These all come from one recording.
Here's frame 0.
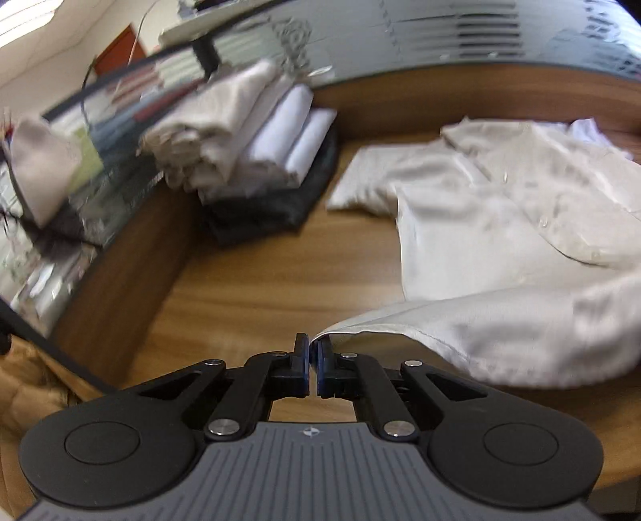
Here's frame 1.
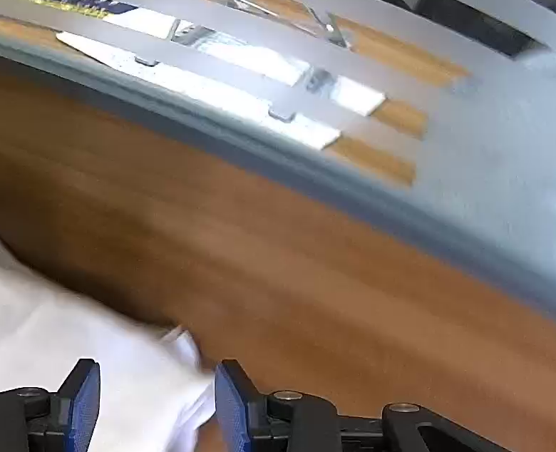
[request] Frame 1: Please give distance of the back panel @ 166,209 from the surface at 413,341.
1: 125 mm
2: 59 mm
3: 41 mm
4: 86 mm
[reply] 1
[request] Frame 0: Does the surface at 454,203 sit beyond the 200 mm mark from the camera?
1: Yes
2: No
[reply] 1
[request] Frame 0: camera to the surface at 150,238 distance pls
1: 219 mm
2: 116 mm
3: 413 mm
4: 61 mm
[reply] 3
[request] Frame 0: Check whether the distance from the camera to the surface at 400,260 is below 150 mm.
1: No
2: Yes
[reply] 1
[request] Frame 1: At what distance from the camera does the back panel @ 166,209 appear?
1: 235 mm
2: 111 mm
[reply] 1
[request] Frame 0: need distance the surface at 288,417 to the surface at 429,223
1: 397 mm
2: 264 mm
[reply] 2
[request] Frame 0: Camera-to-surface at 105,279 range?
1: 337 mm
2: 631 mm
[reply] 1
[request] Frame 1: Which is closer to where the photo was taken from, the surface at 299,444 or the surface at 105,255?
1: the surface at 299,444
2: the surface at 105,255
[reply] 1
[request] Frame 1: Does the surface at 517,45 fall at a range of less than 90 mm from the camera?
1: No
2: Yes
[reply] 1
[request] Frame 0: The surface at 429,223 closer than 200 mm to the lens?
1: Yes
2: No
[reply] 2
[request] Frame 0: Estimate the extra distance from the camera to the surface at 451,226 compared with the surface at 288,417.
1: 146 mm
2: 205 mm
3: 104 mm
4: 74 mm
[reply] 4
